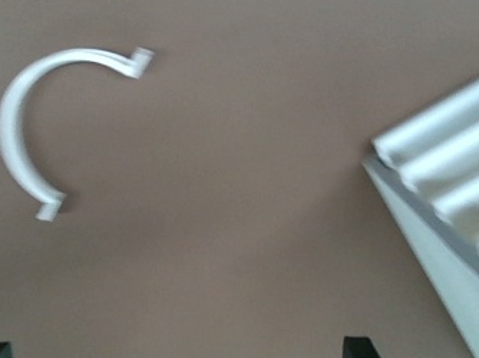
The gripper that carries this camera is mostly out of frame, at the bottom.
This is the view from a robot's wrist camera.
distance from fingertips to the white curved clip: 42.8 cm
